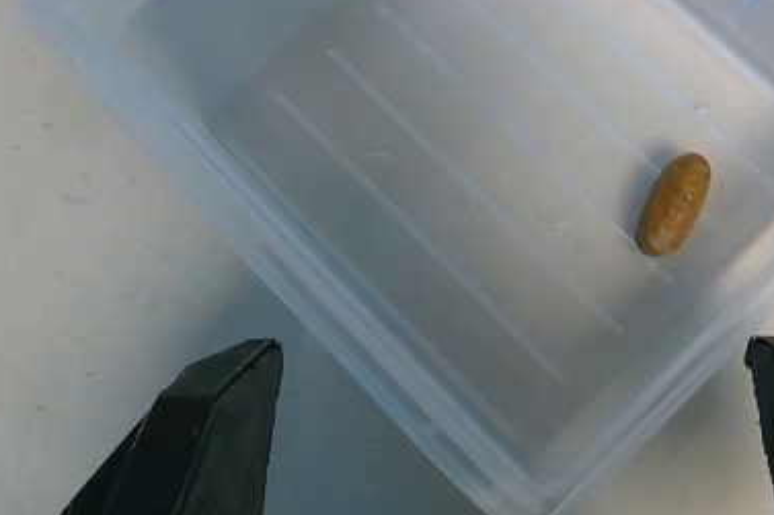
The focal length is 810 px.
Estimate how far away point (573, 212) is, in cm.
15.0
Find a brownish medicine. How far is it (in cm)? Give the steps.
Pixel: (674, 202)
Edges: (649, 254), (699, 154)
Span in pixels = √((699 - 649)² + (254 - 154)²) = 112 px
Actual span ≈ 2.0 cm
Distance from the camera = focal length · actual span / span in pixels = 810 · 2.0 / 112 = 14.5 cm
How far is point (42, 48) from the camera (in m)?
0.165
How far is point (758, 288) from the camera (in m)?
0.144
